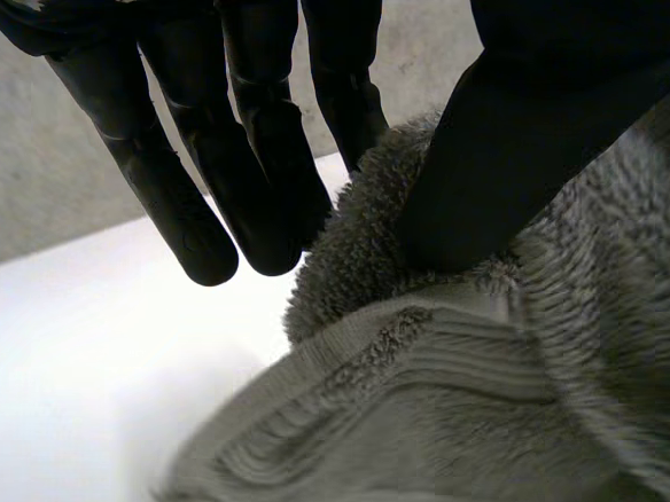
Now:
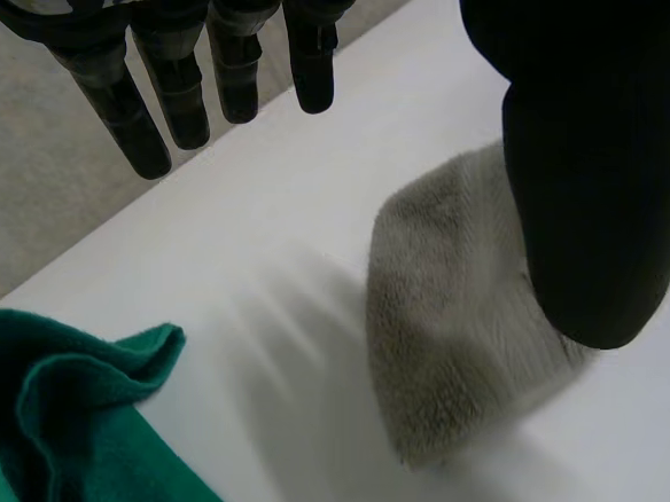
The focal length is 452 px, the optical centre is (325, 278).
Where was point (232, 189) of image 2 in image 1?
[91, 290]
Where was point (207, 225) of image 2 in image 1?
[47, 322]
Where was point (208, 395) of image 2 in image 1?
out of view
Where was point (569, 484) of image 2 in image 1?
out of view
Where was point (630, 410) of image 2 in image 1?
out of view
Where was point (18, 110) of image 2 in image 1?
out of view
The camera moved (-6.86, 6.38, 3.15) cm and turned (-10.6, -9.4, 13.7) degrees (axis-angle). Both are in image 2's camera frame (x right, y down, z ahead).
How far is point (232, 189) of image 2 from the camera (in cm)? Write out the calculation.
Match in image 1: (91, 290)
Lens distortion: small
With the camera's turn undone = (91, 290) rotated by (10.6, 9.4, -13.7) degrees = (177, 252)
Parallax in y = 252 - 189 = 63 px
Pixels from centre = 252 - 278 = -26 px
Depth = (focal length · move down - pixels from centre · move ahead) / parallax = (452 · 6.38 - (-26) · 3.15) / 63 = (2883.76 - (-81.9)) / 63 = 2965.66 / 63 = 47.1 cm
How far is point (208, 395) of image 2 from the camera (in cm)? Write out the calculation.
Match in image 1: out of view, so can't triangulate
Depth ≈ 26.1 cm
